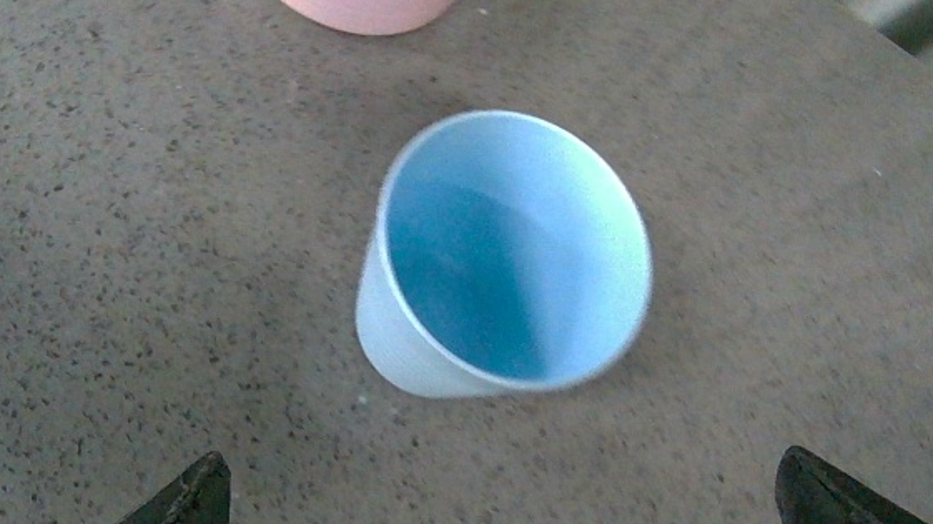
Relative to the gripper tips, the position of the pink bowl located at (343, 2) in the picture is higher.
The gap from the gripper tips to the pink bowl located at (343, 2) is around 20.6 centimetres.
